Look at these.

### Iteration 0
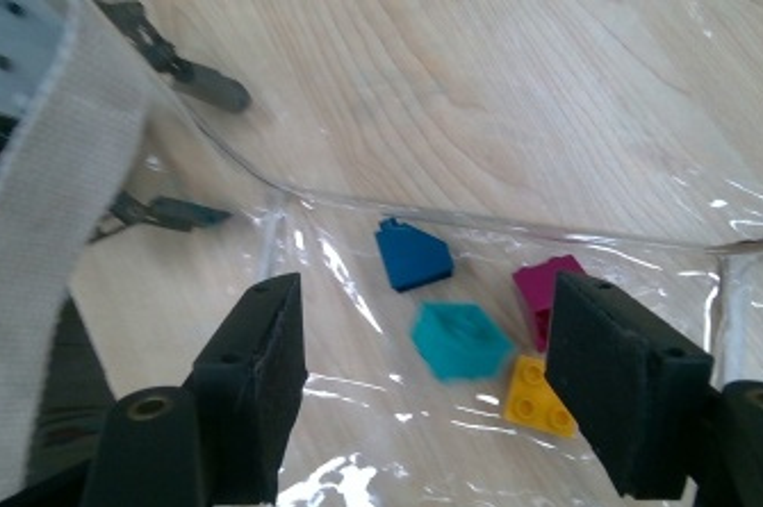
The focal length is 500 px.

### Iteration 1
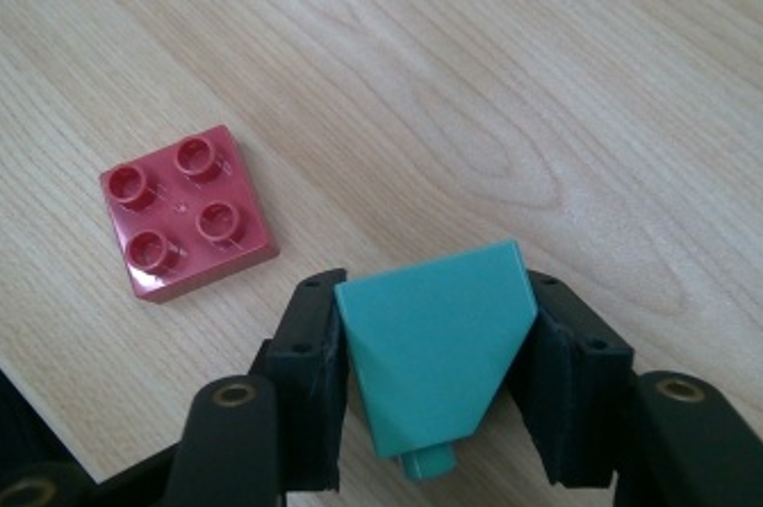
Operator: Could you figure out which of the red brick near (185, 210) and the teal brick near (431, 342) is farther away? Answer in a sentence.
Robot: Of the two, the red brick near (185, 210) and the teal brick near (431, 342), the farther is the red brick.
